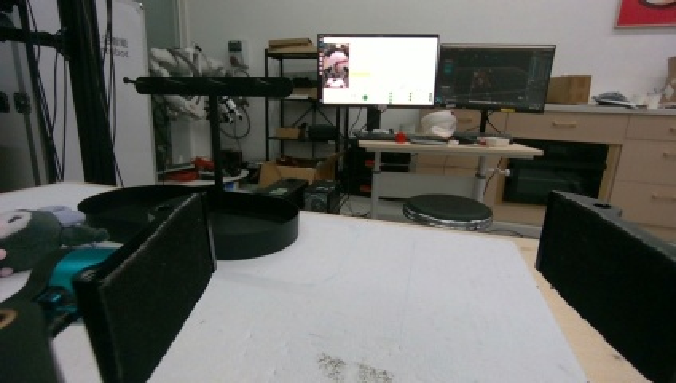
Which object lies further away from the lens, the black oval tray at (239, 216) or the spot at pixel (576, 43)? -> the spot at pixel (576, 43)
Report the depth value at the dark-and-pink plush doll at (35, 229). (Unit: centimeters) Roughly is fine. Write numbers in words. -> thirty-three centimetres
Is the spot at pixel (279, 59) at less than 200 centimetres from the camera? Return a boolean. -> false
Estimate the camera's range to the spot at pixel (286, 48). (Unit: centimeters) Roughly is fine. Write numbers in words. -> three hundred three centimetres
